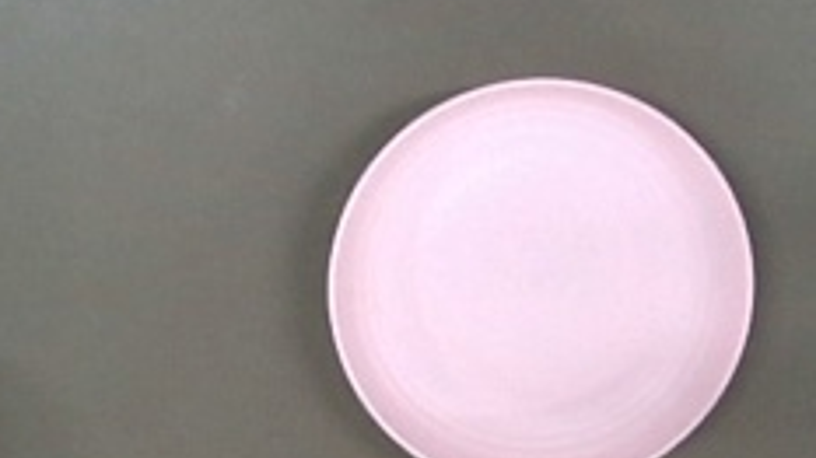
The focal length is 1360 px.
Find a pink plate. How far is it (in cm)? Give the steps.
Pixel: (544, 246)
Opposite edges: (330, 288), (751, 288)
Size in pixels = 751 − 330 = 421 px
Actual size ≈ 20.2 cm
Distance from the camera = focal length × actual size / size in pixels = 1360 × 20.2 / 421 = 65.3 cm
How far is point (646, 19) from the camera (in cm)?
65.3
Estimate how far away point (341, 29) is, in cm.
65.4
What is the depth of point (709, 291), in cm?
65.9
